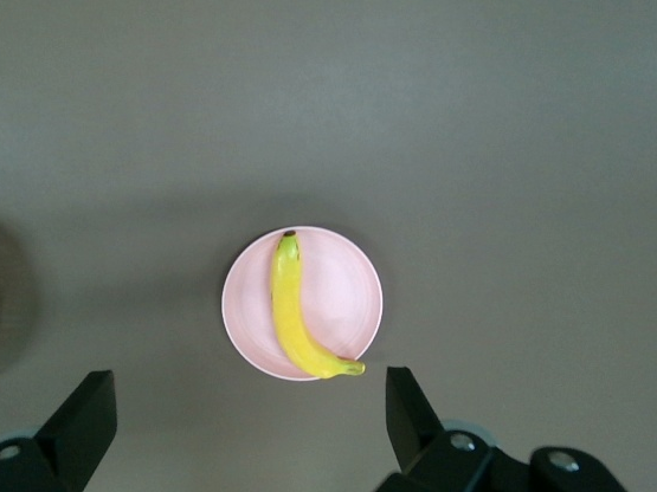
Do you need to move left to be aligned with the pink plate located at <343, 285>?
nope
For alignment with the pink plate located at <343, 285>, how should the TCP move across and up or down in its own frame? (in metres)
Right: 0.093 m and down: 0.082 m.
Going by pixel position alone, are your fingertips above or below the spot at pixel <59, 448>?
Above.
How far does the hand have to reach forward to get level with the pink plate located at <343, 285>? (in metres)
Approx. 0.401 m.
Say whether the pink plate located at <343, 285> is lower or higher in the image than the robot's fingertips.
Higher.
